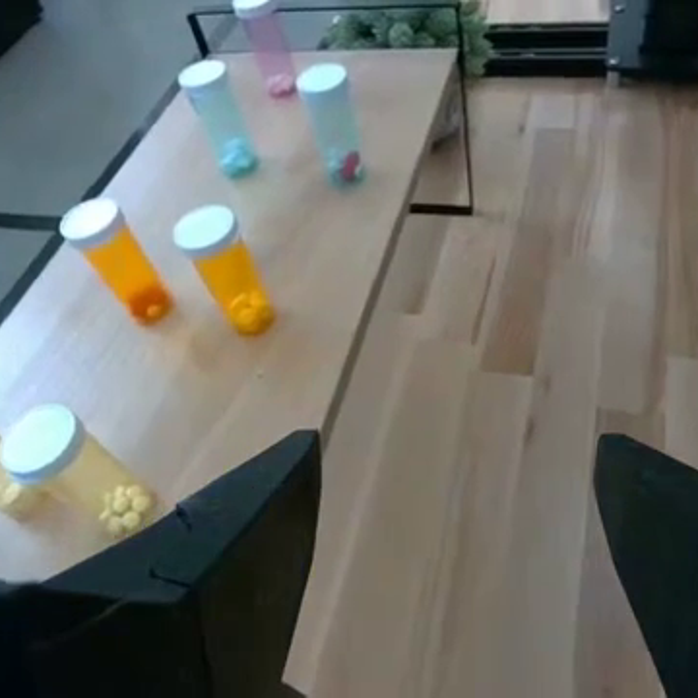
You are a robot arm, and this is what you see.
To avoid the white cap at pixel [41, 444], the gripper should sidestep right.
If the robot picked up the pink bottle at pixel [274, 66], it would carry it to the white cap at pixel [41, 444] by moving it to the left in the frame.
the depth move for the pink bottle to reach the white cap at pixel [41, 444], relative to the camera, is closer
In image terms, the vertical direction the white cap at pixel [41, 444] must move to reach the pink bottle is up.
